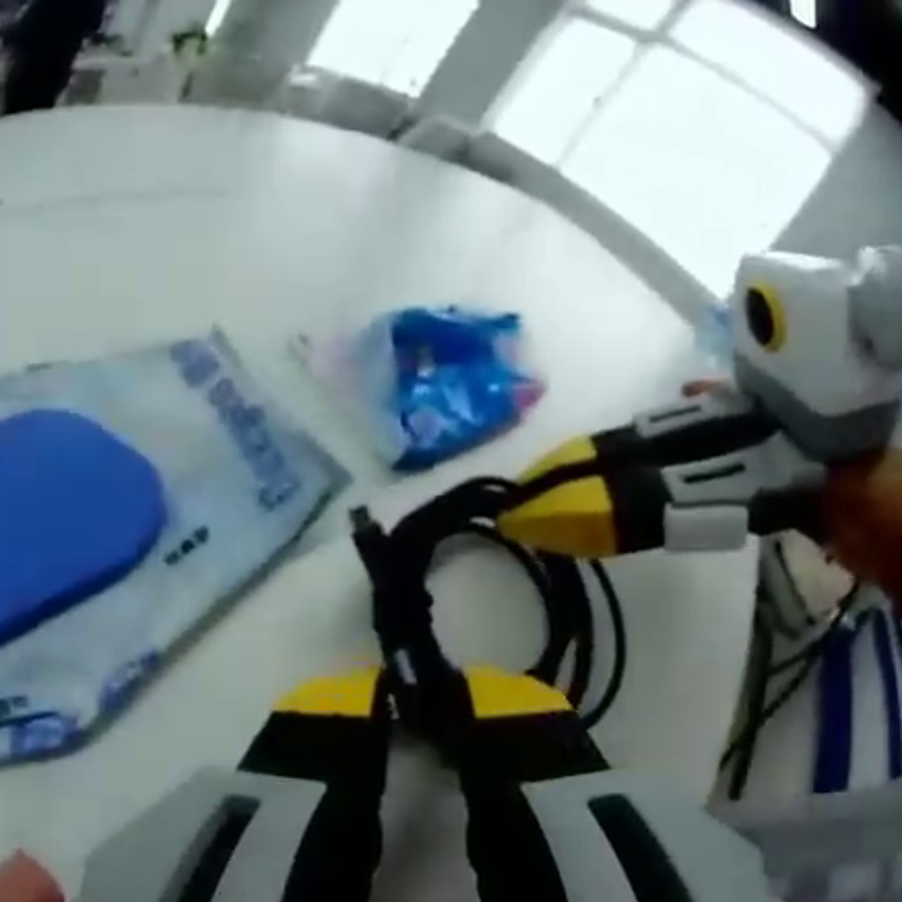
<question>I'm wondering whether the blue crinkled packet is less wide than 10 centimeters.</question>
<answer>yes</answer>
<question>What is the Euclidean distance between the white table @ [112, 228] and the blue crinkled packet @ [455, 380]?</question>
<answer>~26.1 centimeters</answer>
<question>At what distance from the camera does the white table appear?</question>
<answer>~20.7 centimeters</answer>
